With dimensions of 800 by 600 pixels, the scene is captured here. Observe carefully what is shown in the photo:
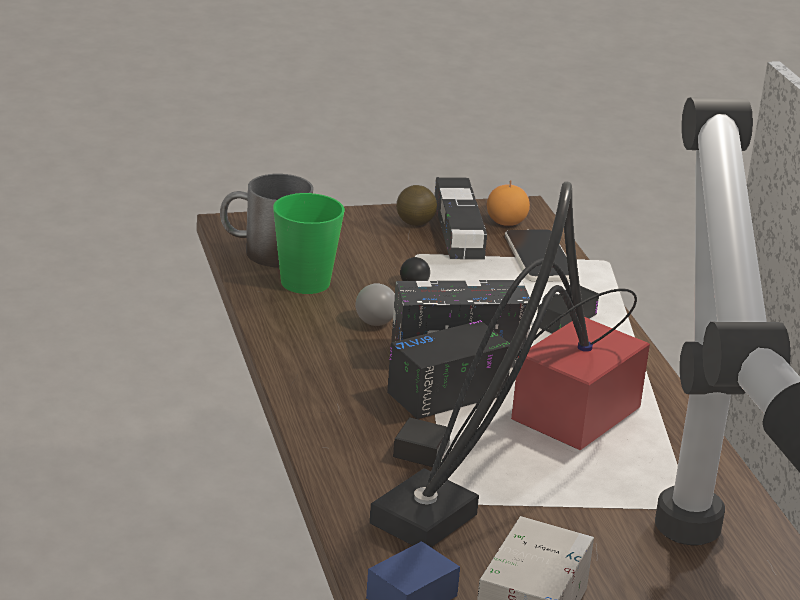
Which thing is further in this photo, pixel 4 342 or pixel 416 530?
pixel 4 342

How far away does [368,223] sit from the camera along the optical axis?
2.55 m

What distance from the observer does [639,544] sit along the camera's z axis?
6.283 ft

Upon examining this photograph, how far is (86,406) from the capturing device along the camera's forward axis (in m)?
3.62

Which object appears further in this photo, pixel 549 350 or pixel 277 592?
pixel 277 592

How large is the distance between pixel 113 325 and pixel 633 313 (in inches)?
45.63

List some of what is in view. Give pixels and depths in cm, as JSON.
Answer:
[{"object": "block", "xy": [419, 441], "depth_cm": 201.3}]

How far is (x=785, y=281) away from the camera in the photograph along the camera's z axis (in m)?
2.67

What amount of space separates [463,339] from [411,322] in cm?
7.3

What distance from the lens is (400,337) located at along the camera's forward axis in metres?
2.18

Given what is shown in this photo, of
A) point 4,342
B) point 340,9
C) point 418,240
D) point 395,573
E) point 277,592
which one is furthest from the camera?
point 340,9

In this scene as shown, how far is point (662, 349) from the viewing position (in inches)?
156.80

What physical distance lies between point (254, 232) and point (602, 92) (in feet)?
10.03

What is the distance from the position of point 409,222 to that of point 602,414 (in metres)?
0.56

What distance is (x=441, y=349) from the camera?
6.930 feet

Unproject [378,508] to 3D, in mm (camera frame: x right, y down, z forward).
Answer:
(-22, 216, 1896)

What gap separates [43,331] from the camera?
3876 mm

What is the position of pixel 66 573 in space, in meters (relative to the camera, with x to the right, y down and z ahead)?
(-0.574, 0.471, 3.145)
